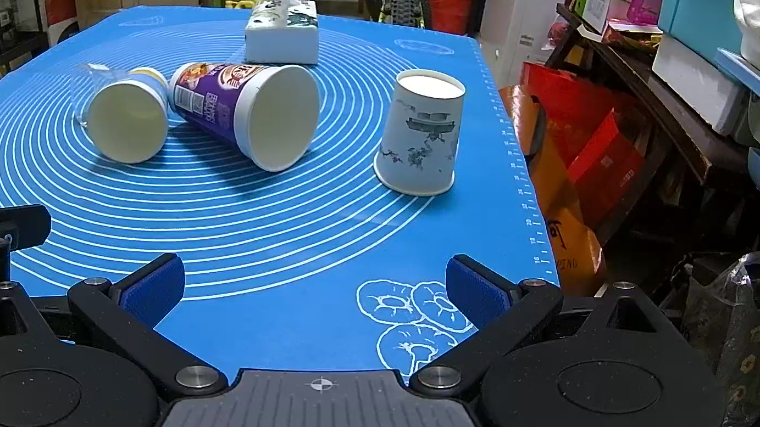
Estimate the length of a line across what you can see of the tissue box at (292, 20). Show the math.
True size ~ 8.6 cm
Endpoints: (248, 20), (318, 21)
Size in the image = sqrt((318 - 248)**2 + (21 - 20)**2) = 70 px
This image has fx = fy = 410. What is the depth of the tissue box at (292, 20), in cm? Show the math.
Depth = focal length * true size / size in the image = 410 * 8.6 / 70 = 50.4 cm
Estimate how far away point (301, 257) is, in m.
0.25
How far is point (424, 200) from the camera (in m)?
0.30
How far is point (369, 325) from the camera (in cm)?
21.1
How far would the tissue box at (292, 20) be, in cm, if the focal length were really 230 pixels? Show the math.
Depth = focal length * true size / size in the image = 230 * 8.6 / 70 = 28.3 cm
